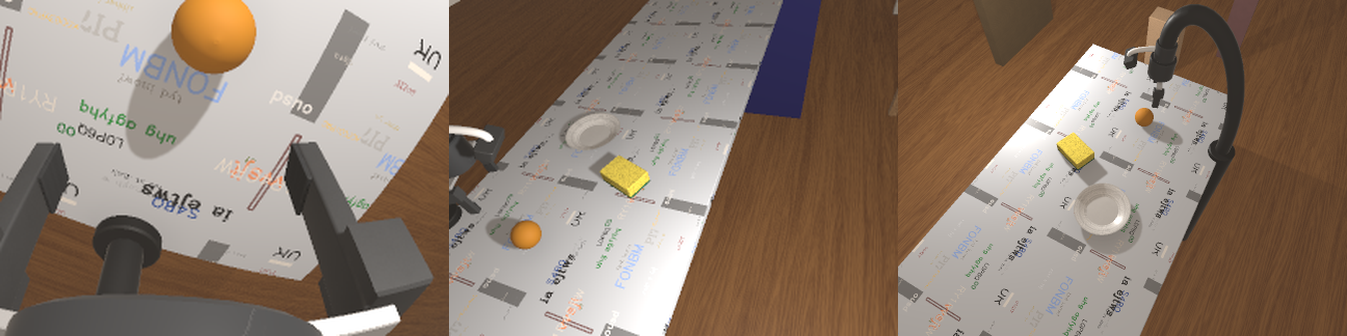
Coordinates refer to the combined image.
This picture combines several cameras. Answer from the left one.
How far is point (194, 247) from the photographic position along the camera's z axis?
16.98 inches

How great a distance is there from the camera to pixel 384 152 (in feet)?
1.20

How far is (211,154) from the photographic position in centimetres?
34.6

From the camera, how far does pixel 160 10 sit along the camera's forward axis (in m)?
0.26

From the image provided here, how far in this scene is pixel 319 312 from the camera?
6.879 feet

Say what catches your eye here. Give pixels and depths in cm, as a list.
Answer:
- ball (213, 31): 20.9 cm

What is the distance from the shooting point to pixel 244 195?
38.2 cm

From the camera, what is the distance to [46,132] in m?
0.32

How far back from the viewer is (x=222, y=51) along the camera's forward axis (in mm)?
218
